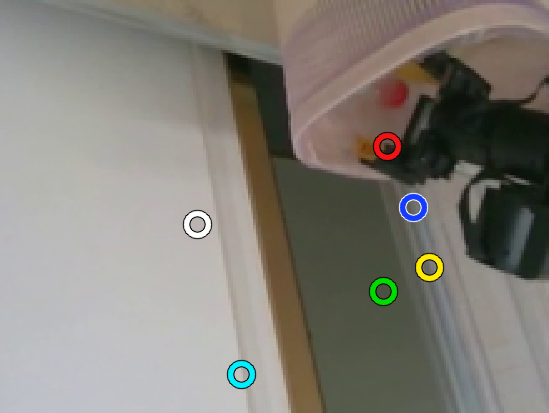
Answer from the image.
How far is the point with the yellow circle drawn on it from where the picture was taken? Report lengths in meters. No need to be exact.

The point with the yellow circle drawn on it is at a depth of 0.96 m.

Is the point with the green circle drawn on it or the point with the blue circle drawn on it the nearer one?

The point with the green circle drawn on it and the point with the blue circle drawn on it differ in depth, and the closer of them is the point with the blue circle drawn on it.

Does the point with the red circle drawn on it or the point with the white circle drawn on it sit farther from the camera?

Given the point with the red circle drawn on it and the point with the white circle drawn on it, the farther one from the lens is the point with the white circle drawn on it.

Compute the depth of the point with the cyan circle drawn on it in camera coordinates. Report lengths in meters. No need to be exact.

The point with the cyan circle drawn on it sits 0.81 m from the camera.

